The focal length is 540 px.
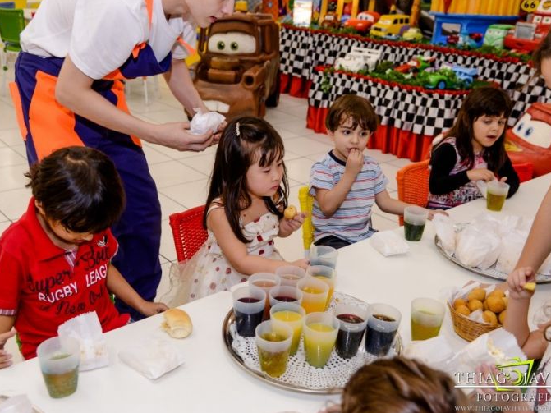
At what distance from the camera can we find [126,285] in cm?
177

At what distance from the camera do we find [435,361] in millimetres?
1179

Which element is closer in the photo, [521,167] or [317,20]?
[521,167]

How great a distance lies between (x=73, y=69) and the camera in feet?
5.54

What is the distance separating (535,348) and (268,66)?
5.33m

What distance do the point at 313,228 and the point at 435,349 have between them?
4.07ft

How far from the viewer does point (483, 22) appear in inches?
226

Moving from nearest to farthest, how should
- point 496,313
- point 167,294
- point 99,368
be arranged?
point 99,368 → point 496,313 → point 167,294

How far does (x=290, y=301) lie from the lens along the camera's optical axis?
4.54ft

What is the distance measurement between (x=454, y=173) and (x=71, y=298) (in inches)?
72.7

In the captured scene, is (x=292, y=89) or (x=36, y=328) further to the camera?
(x=292, y=89)

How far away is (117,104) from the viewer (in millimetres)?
1976

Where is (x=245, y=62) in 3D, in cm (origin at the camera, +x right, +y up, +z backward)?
(-33, 161, -601)

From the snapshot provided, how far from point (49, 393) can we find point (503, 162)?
226cm

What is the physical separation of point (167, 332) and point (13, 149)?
4273 millimetres

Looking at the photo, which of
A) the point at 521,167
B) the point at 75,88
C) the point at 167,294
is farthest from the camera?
the point at 521,167

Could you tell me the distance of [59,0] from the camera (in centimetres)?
175

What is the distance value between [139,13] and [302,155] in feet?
11.8

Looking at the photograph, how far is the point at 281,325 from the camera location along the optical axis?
124cm

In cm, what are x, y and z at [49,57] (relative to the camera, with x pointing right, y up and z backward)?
(-78, 51, -184)

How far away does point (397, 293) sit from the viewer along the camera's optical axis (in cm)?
159

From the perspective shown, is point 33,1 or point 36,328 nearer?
point 36,328

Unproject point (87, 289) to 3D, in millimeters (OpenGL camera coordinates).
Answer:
(-571, -252, -1626)
